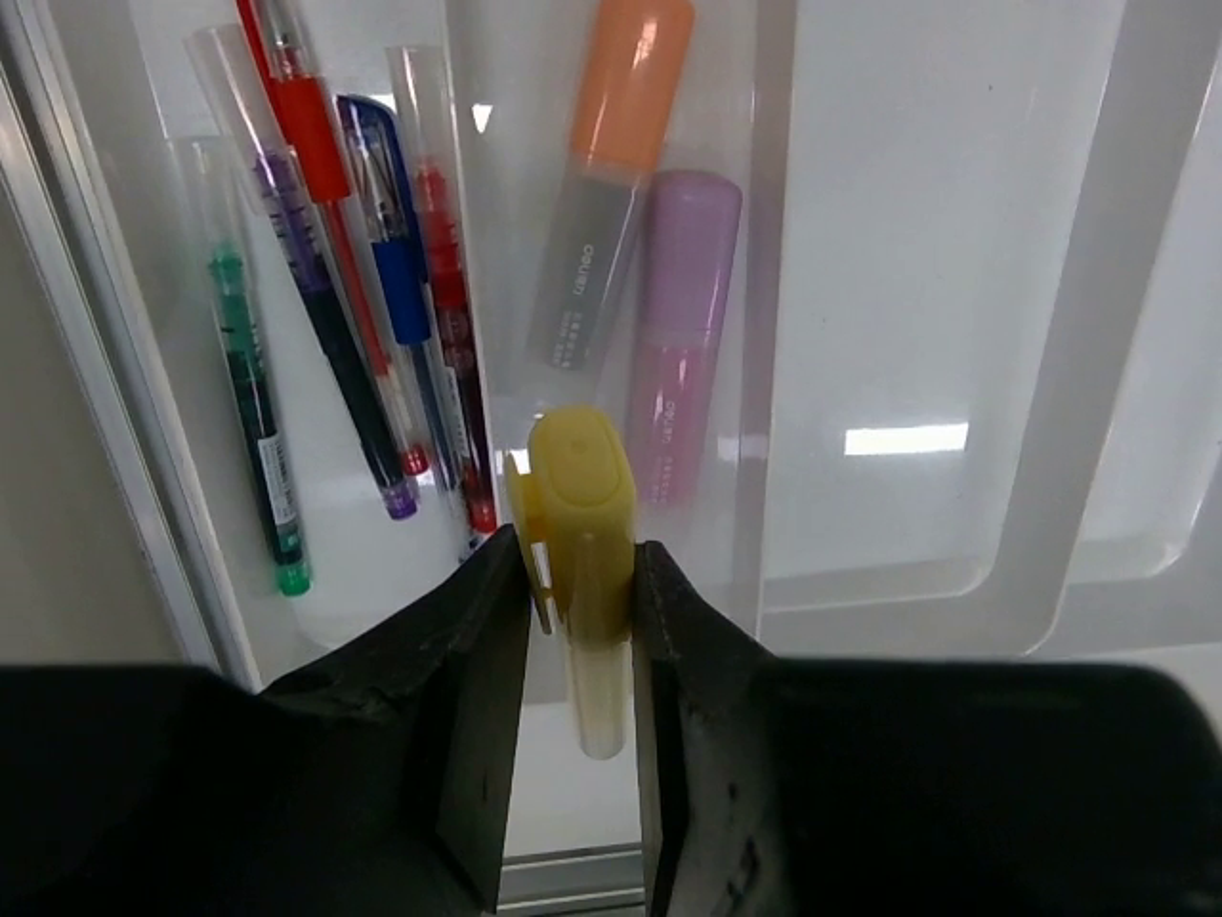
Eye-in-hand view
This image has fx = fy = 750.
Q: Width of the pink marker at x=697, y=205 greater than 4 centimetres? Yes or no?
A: No
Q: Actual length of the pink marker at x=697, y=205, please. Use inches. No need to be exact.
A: Around 4 inches long.
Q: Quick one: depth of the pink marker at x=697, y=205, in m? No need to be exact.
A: It's 0.20 metres away.
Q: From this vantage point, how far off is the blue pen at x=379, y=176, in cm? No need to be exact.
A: About 20 centimetres from the camera.
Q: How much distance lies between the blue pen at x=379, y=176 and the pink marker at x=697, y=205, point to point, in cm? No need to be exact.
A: Roughly 8 centimetres in a straight line.
